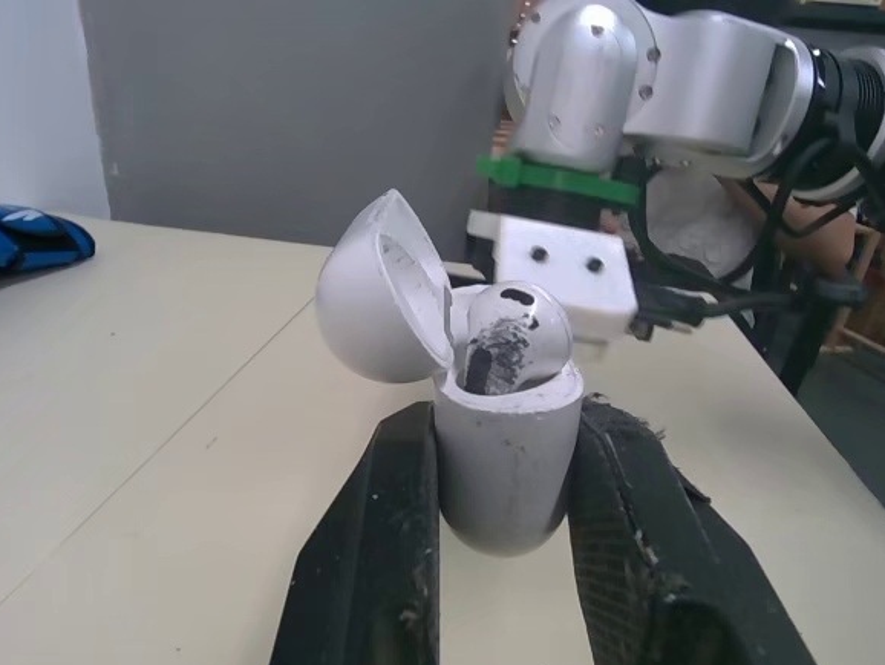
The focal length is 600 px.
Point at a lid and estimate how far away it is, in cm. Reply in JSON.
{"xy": [385, 290], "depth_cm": 7.9}
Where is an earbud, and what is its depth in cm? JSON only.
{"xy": [521, 340], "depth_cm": 8.1}
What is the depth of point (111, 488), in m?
0.268
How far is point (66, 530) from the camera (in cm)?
24.2
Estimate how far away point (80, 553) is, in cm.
23.2
